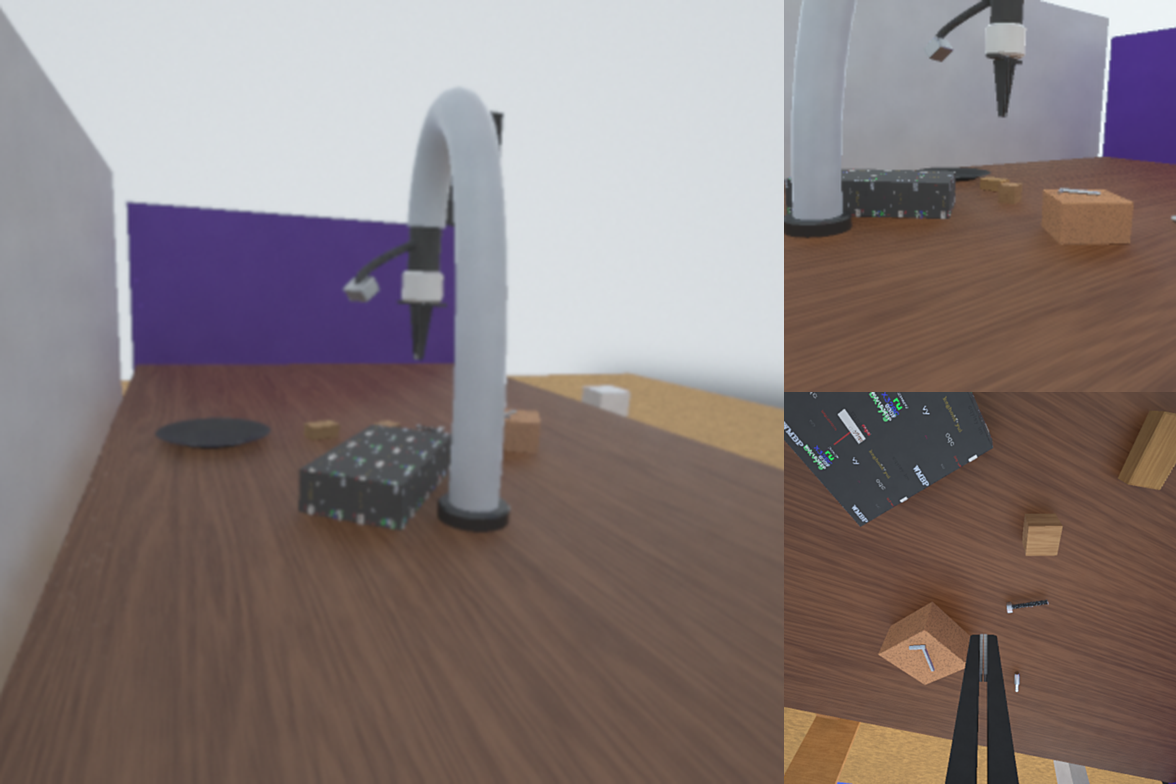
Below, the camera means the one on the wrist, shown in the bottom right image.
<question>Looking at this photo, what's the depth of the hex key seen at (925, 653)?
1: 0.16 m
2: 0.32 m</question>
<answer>2</answer>
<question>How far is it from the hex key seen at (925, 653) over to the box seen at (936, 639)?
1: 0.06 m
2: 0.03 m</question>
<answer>2</answer>
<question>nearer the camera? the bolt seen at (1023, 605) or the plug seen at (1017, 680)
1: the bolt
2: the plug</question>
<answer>1</answer>
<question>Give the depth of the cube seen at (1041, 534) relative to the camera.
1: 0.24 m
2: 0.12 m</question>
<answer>1</answer>
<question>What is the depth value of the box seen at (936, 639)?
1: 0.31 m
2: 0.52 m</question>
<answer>1</answer>
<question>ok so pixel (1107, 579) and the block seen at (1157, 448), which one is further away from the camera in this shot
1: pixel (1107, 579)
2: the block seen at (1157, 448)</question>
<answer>1</answer>
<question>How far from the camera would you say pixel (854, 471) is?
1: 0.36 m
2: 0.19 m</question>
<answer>2</answer>
